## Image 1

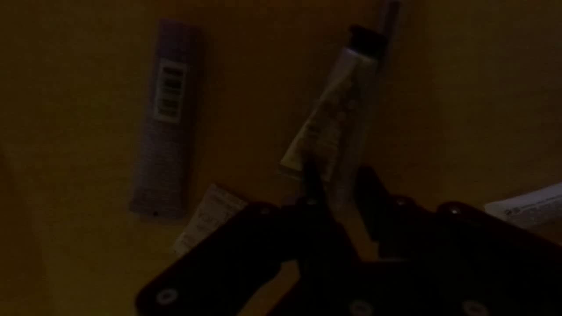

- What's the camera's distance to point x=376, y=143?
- 162 mm
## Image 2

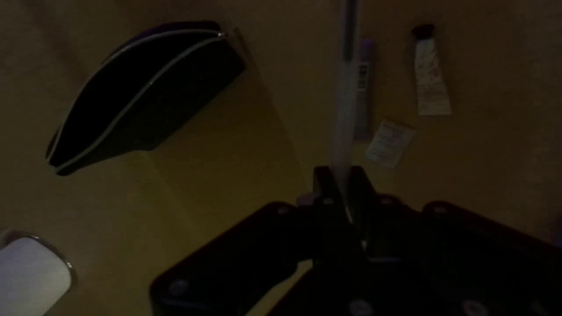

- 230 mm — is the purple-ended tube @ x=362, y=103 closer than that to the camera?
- no
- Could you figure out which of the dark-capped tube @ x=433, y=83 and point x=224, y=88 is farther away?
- point x=224, y=88
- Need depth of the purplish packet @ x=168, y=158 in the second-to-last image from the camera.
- 151 mm
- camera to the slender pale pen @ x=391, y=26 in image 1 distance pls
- 147 mm
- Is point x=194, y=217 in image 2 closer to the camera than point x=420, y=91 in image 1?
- no
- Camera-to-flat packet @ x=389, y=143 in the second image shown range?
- 317 mm
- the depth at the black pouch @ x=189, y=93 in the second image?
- 284 mm
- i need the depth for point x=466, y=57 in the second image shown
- 269 mm
